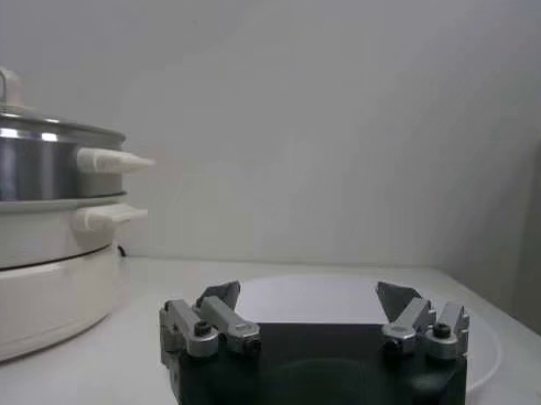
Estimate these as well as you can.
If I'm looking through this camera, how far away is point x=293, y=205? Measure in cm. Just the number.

72.8

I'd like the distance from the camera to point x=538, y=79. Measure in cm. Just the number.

69.1

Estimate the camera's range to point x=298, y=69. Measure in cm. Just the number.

69.8

